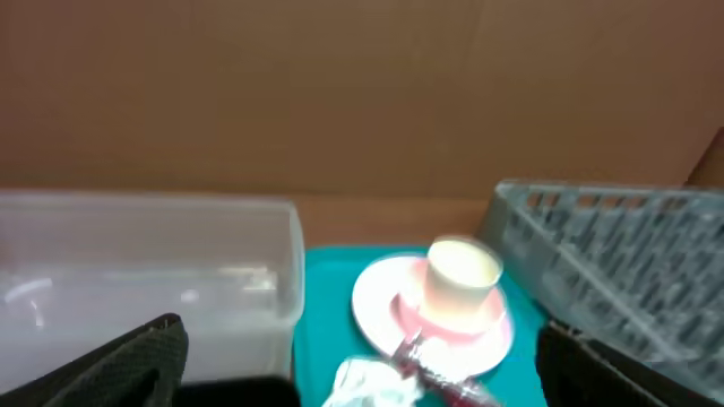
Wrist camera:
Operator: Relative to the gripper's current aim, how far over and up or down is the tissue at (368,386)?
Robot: right by 0.5 cm, down by 18.6 cm
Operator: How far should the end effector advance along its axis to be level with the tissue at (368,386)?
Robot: roughly 12.7 cm
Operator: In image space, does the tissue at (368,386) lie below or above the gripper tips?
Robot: below
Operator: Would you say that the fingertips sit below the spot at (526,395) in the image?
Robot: no
